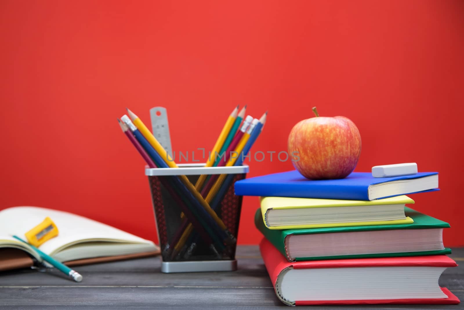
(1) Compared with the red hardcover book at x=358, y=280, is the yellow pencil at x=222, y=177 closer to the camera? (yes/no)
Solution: No.
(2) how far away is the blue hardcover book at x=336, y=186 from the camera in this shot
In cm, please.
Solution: Around 61.6cm.
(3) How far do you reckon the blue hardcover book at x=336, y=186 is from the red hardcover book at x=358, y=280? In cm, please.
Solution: Around 8.9cm.
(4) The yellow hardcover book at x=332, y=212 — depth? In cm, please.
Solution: Around 60.7cm.
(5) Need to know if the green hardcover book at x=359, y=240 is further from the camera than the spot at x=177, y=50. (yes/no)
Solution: No.
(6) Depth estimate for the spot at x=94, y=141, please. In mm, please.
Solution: Around 981mm.
